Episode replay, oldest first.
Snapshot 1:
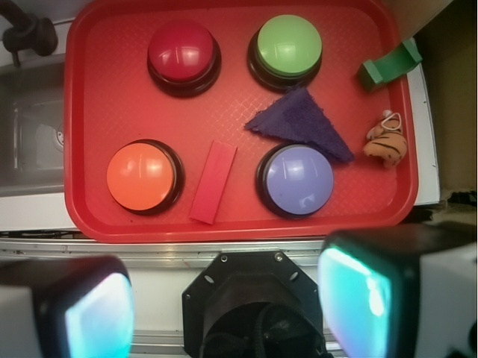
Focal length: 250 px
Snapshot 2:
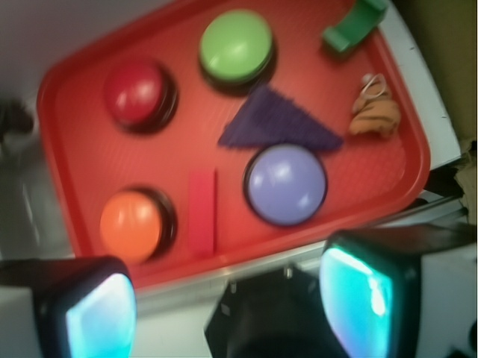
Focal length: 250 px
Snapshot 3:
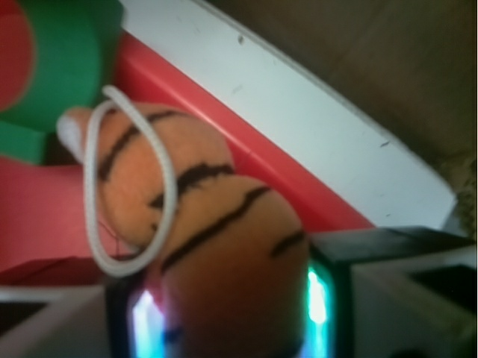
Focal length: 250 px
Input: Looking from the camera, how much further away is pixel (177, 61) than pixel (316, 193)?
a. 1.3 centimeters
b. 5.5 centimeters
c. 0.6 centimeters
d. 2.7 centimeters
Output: d
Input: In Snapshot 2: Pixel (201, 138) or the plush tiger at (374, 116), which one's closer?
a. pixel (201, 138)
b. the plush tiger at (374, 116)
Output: b
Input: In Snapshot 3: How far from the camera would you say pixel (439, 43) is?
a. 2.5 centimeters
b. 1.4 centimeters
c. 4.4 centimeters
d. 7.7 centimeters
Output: d
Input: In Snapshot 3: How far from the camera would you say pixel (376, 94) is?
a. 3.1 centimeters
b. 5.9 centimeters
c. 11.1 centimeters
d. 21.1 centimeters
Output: c
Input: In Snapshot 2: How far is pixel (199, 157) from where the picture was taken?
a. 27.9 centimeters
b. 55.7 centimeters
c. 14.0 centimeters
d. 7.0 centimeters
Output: a
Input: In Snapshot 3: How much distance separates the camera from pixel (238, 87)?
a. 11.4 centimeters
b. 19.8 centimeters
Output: a
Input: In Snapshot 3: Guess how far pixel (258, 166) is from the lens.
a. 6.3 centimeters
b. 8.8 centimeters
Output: b
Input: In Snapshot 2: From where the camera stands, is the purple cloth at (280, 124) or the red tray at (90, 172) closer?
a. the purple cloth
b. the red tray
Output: a
